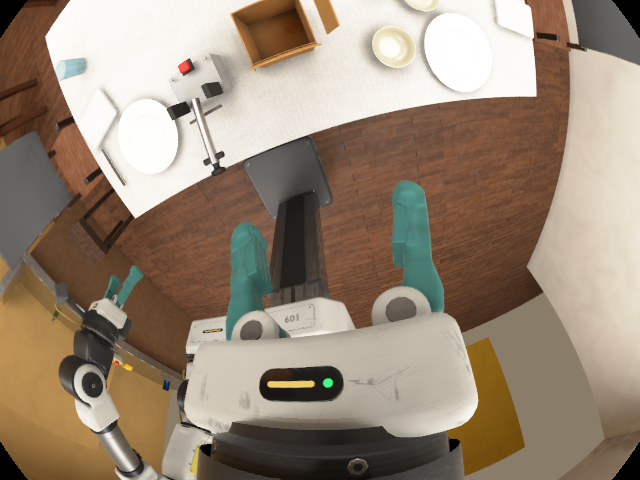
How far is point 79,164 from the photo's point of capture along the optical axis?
2.394 ft

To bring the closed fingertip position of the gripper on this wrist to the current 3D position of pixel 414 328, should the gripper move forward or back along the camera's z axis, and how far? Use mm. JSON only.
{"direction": "back", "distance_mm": 79}

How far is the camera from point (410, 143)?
135.7 centimetres

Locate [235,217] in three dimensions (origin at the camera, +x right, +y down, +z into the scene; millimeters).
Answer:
(-647, -172, 1658)

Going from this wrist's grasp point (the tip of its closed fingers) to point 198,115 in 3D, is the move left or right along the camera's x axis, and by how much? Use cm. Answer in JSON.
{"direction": "left", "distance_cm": 27.6}

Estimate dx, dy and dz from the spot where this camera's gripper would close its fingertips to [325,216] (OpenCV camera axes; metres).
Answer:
(0.039, -0.165, 1.590)

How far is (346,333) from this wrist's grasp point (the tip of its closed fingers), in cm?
8.1

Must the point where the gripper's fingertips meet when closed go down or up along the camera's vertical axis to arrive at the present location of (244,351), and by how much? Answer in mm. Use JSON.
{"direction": "down", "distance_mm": 41}

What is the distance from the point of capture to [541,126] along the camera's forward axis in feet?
3.802

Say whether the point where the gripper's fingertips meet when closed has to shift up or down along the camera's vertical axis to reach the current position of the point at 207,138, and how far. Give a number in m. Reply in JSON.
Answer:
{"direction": "up", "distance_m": 0.214}

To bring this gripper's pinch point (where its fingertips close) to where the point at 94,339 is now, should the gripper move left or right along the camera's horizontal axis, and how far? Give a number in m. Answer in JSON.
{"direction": "left", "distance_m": 0.309}

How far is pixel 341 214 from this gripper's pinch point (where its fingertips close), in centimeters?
160.6

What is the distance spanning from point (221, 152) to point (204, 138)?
0.055m

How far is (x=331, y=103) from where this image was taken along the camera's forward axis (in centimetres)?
55.2

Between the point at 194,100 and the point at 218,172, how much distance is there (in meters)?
0.189

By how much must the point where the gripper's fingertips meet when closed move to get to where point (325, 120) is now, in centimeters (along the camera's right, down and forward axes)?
(1.3, -32.5, 46.1)

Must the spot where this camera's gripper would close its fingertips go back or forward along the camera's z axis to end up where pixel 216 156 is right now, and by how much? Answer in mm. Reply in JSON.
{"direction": "forward", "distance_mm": 325}

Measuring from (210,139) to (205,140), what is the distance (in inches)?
0.46

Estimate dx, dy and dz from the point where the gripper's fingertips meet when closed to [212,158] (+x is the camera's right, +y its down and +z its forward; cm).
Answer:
(-24.2, -16.9, 32.4)

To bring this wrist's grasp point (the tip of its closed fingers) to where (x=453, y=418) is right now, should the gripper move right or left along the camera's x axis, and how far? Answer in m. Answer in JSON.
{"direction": "right", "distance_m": 0.022}
